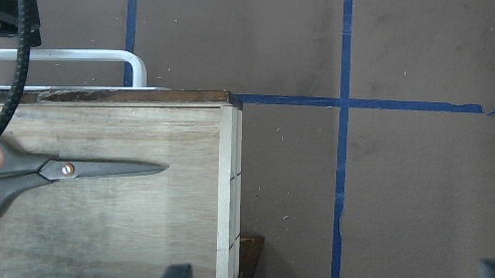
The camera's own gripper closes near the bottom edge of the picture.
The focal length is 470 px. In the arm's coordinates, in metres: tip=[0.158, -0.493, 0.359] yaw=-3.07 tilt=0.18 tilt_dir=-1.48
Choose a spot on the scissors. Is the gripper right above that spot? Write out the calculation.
Scissors: pixel (15, 171)
Spot straight below the gripper: (313, 180)
Error right in the picture ~ -0.252 m
Error up in the picture ~ 0.025 m
Picture right, in the arm's axes = (cos(yaw), sin(yaw)) = (cos(-3.07), sin(-3.07)) = (-0.997, -0.072)
Picture up, in the arm's axes = (-sin(yaw), cos(yaw)) = (0.072, -0.997)
Move = error right * picture right + error up * picture up = -0.252 * (-0.997, -0.072) + 0.025 * (0.072, -0.997) = (0.253, -0.007) m
Goal = tip + move = (0.158, -0.493) + (0.253, -0.007) = (0.411, -0.500) m
Length of the move = sqrt(0.253**2 + (-0.007)**2) = 0.253 m
Lined up (within 0.02 m)? 0.253 >= 0.02, so no
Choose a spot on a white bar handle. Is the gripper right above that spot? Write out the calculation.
White bar handle: pixel (106, 57)
Spot straight below the gripper: (313, 180)
Error right in the picture ~ -0.166 m
Error up in the picture ~ 0.115 m
Picture right, in the arm's axes = (cos(yaw), sin(yaw)) = (cos(-3.07), sin(-3.07)) = (-0.997, -0.072)
Picture up, in the arm's axes = (-sin(yaw), cos(yaw)) = (0.072, -0.997)
Move = error right * picture right + error up * picture up = -0.166 * (-0.997, -0.072) + 0.115 * (0.072, -0.997) = (0.174, -0.103) m
Goal = tip + move = (0.158, -0.493) + (0.174, -0.103) = (0.332, -0.596) m
Length of the move = sqrt(0.174**2 + (-0.103)**2) = 0.202 m
Lined up (within 0.02 m)? 0.202 >= 0.02, so no
